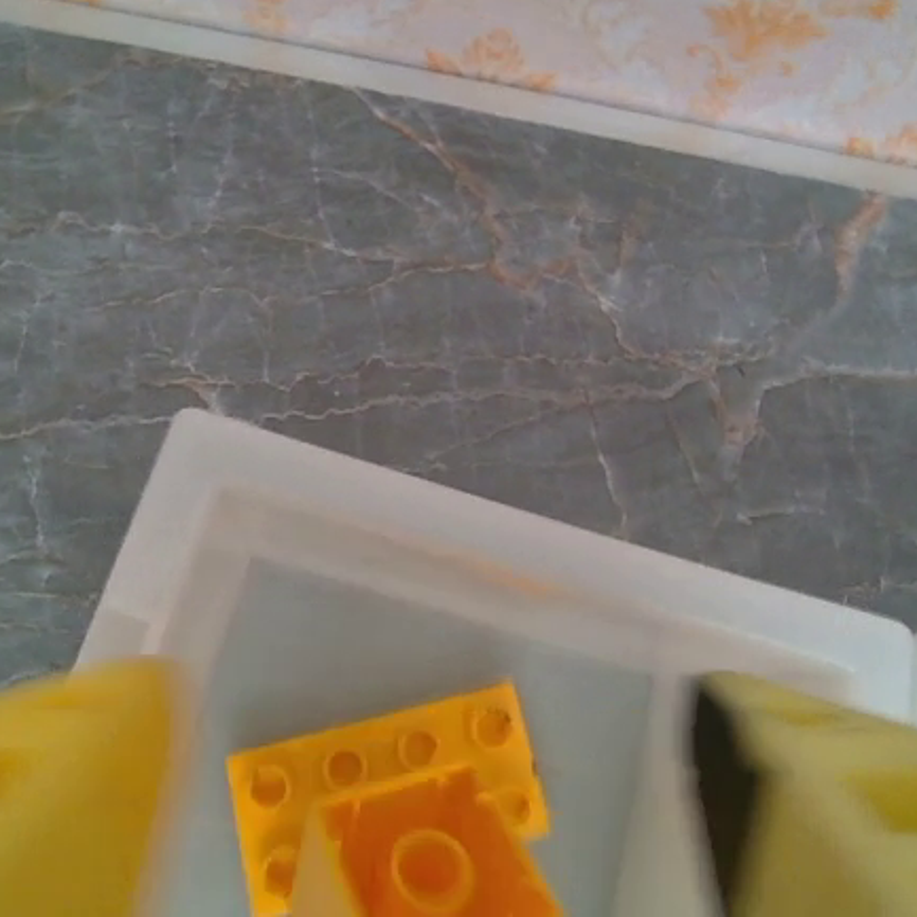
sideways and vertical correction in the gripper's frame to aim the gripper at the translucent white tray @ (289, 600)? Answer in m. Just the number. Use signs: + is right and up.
-0.032, -0.051
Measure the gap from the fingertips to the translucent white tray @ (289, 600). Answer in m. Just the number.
0.103
